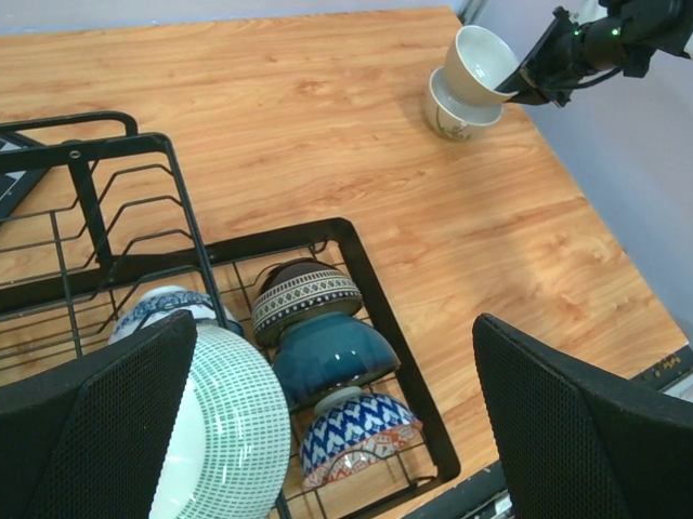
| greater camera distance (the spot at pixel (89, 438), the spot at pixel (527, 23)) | the spot at pixel (527, 23) |
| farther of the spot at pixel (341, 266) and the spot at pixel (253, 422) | the spot at pixel (341, 266) |
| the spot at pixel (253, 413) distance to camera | 8.0 in |
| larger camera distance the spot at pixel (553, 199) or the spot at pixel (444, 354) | the spot at pixel (553, 199) |
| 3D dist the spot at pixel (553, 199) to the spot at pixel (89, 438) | 29.6 in |
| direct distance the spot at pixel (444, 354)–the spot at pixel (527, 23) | 24.6 in |
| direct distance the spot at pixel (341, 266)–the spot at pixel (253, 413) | 14.1 in |
